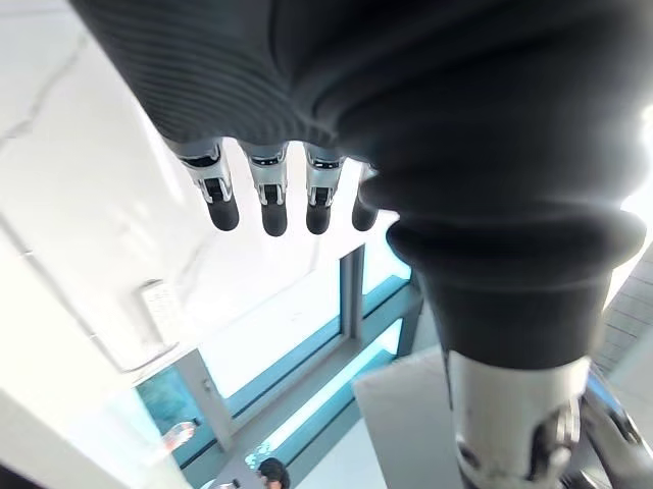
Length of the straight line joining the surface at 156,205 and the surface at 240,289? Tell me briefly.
The surface at 156,205 and the surface at 240,289 are 45.0cm apart.
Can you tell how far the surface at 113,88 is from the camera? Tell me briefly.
The surface at 113,88 is at a depth of 60.1cm.
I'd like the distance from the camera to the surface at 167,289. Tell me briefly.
The camera is separated from the surface at 167,289 by 88.8cm.
